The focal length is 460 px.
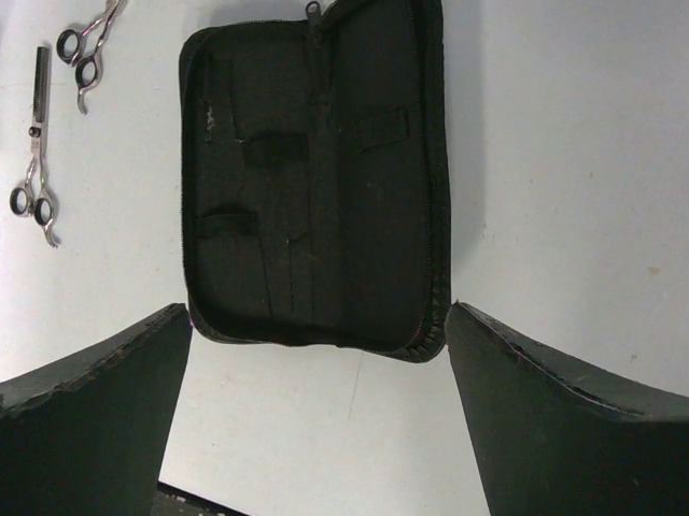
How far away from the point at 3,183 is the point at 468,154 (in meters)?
0.397

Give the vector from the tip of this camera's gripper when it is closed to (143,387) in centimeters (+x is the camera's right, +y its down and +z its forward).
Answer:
(-3.9, 1.3, -4.2)

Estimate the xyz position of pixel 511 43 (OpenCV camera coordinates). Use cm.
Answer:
(9.7, -12.4, 27.3)

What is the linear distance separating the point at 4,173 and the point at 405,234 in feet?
1.214

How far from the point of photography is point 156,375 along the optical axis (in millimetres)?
115

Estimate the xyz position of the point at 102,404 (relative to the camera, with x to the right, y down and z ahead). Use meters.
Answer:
(-0.047, 0.028, 0.087)

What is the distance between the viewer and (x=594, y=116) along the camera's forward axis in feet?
0.861

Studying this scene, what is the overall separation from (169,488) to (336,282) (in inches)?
8.76

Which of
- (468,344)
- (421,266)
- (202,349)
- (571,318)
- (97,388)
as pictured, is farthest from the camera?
(202,349)

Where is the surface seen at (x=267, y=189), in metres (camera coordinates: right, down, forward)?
(-0.052, -0.046, 0.310)

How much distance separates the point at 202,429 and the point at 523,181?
286mm

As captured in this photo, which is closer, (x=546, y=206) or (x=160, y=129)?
(x=546, y=206)

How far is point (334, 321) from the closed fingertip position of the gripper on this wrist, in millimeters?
157

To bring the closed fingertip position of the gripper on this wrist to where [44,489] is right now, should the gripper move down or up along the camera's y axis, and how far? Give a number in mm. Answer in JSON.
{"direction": "down", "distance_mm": 18}

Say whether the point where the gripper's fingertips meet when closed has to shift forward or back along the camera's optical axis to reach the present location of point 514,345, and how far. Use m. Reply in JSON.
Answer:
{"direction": "back", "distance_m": 0.042}

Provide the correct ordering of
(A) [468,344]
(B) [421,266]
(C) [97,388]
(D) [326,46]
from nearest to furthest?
(C) [97,388] < (A) [468,344] < (B) [421,266] < (D) [326,46]

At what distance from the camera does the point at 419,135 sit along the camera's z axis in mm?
243

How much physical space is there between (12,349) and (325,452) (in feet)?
1.005

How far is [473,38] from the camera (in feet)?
0.914

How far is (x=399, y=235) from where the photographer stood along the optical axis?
0.854ft

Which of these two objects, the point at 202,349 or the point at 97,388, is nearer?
the point at 97,388

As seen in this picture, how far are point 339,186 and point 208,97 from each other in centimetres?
10.8

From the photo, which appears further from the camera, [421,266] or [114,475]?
[421,266]

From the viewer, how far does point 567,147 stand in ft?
0.876

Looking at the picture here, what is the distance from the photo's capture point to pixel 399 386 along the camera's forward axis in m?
0.302

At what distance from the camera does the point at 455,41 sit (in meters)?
0.281

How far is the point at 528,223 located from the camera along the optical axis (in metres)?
0.275
